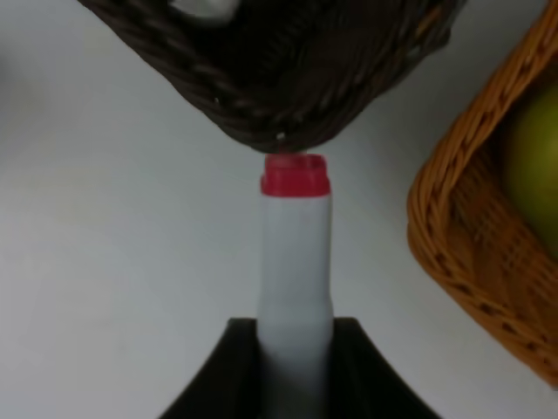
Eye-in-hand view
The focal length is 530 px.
Point (x=86, y=78) is how far from the camera? [centimeters] Format: JSON
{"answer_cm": 27}
Point (x=57, y=135) is how far from the camera? [centimeters] Format: JSON
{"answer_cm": 28}
Point (x=14, y=340) is how far from the camera? [centimeters] Format: JSON
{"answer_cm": 28}
